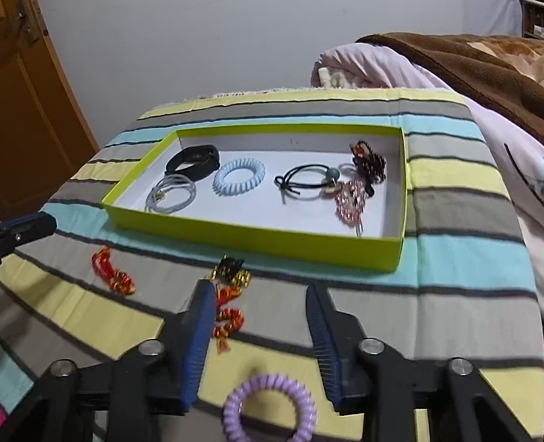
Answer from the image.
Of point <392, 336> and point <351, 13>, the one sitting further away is point <351, 13>.
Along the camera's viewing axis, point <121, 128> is 51 inches out.
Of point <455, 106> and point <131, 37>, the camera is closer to point <455, 106>.
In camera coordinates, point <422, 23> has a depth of 48 inches.
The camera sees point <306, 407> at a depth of 6 inches.
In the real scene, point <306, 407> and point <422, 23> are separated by 69 inches, point to point.
